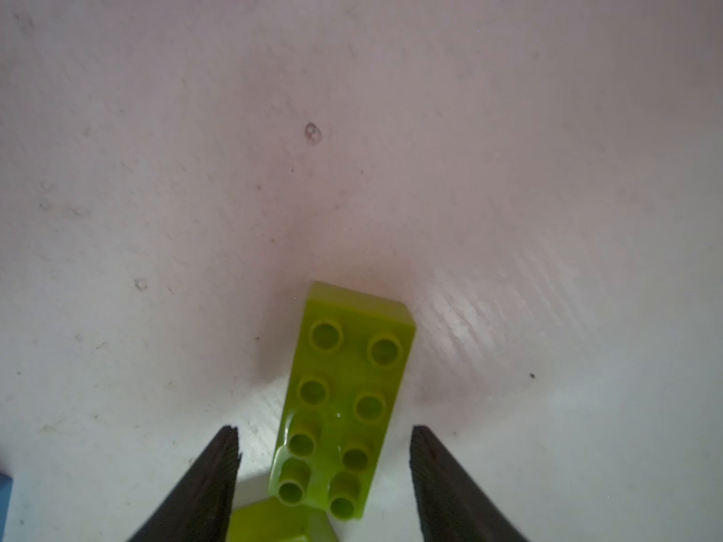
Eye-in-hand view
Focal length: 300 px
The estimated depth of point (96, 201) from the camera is 91 millimetres.
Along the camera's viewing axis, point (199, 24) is 84 millimetres out.
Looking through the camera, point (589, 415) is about 113 millimetres away.
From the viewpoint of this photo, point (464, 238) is 100 millimetres away.
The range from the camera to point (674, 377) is 110 millimetres.
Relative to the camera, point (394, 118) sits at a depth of 92 millimetres.
